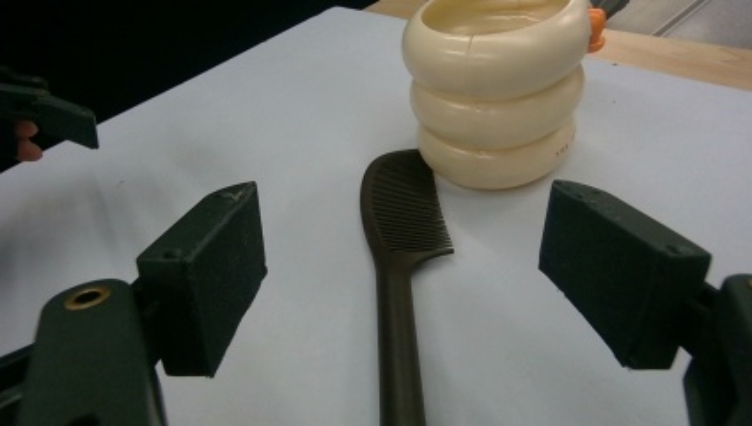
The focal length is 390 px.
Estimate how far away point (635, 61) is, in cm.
35.4
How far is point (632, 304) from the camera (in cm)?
7.6
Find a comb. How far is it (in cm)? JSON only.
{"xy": [399, 208], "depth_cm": 24.5}
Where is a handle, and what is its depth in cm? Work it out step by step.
Location: (391, 295)
Edge pixels: (380, 349), (415, 345)
Size in pixels = sqrt((415 - 380)^2 + (349 - 345)^2) = 35 px
Actual size ≈ 1.6 cm
Depth = focal length * actual size / size in pixels = 390 * 1.6 / 35 = 17.8 cm
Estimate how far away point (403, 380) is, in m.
0.160
